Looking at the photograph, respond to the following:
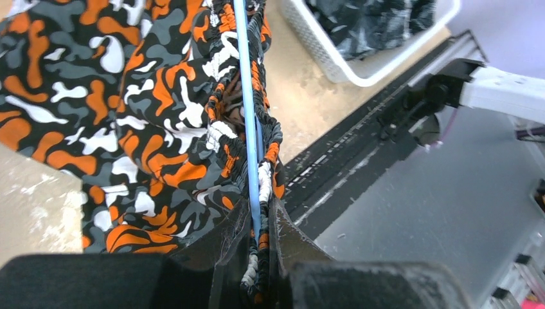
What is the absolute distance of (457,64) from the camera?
50.0 cm

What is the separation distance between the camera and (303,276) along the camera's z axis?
0.032m

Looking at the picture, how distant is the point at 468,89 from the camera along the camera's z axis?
47.0 centimetres

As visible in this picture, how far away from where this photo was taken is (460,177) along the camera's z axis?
647 mm

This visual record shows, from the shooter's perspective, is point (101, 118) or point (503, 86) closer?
point (101, 118)

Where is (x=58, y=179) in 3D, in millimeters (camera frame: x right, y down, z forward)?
(-322, 32, 402)

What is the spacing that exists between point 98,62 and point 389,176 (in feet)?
1.819

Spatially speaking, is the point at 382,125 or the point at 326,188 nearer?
the point at 326,188

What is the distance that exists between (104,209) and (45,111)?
0.503 ft

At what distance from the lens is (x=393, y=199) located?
578mm

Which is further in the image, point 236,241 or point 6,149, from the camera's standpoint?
point 6,149

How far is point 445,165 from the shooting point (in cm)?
63.6

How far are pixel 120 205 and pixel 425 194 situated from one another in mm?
593

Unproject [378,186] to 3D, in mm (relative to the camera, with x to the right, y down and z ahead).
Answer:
(211, 60, 570)

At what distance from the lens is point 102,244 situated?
387 mm

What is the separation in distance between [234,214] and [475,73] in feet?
1.771

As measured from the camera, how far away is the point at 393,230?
570 millimetres

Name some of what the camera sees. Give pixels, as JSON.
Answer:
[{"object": "hanger wire", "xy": [248, 109]}]
